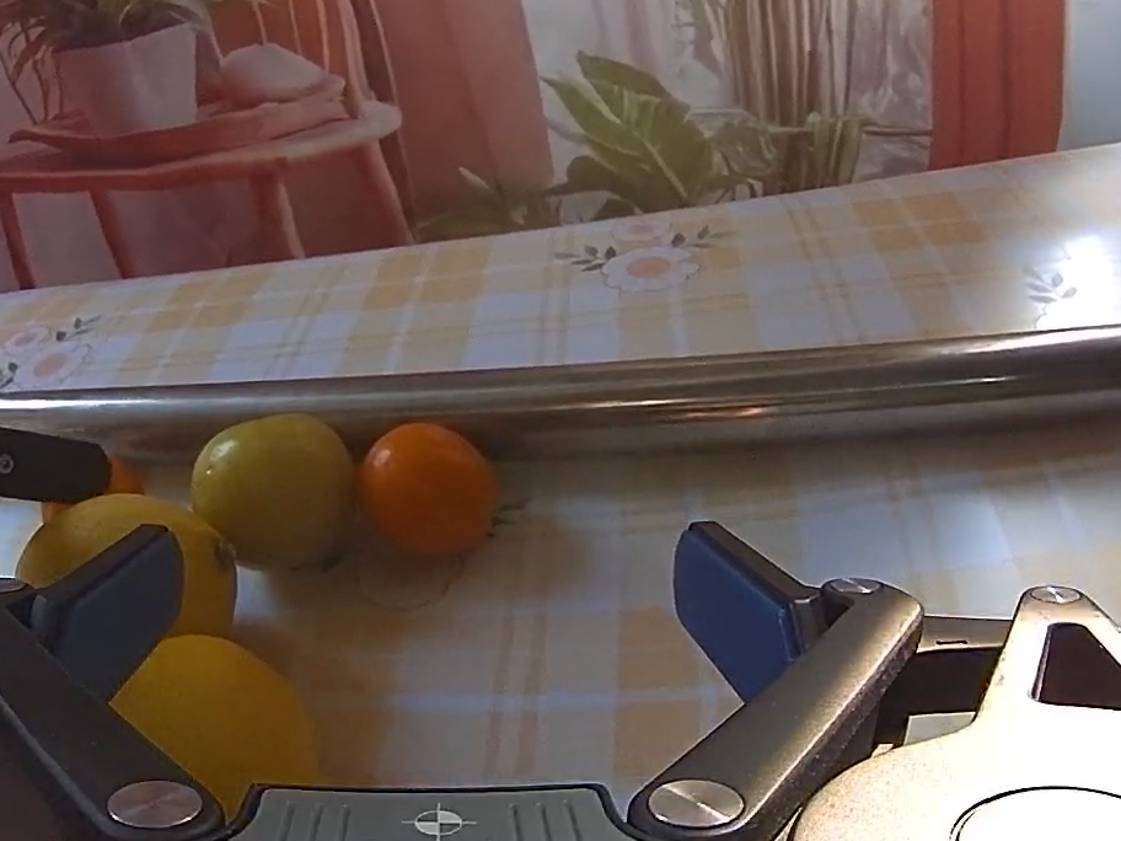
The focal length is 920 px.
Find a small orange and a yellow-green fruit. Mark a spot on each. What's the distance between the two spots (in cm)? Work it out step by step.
Small orange: pixel (424, 483), depth ~ 23.8 cm
Yellow-green fruit: pixel (274, 483), depth ~ 23.8 cm
Offset across the image ~ 4.0 cm
Depth offset = 23.8 - 23.8 = 0.0 cm
Distance = sqrt(offset across the image**2 + depth offset**2) = sqrt(4.0**2 + 0.0**2) = 4.0 cm
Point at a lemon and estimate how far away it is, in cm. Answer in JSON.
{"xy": [207, 595], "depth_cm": 21.1}
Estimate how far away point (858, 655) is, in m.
0.079
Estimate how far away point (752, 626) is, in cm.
10.7
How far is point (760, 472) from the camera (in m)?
0.245
